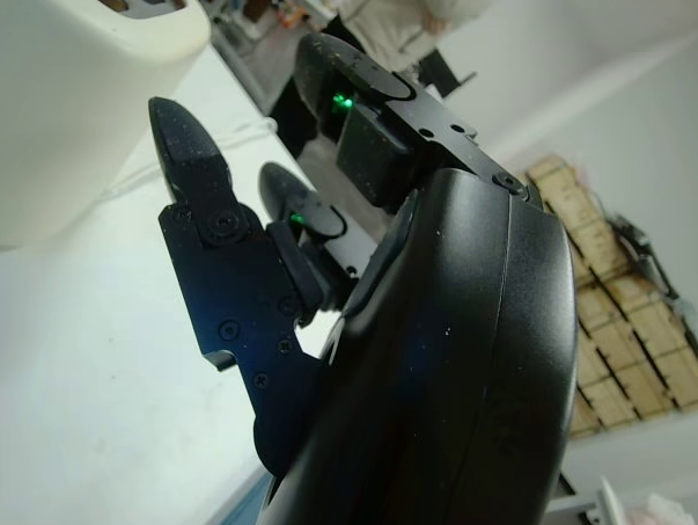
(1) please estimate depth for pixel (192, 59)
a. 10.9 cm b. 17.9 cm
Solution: b
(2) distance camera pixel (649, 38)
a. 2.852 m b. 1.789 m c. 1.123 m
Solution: a
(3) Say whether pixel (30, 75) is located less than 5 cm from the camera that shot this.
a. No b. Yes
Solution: a
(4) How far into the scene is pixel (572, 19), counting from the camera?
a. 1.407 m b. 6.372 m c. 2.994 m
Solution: c
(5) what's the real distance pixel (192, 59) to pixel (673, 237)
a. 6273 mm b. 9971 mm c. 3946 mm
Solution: c
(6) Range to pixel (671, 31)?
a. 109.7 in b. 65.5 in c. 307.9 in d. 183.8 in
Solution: a
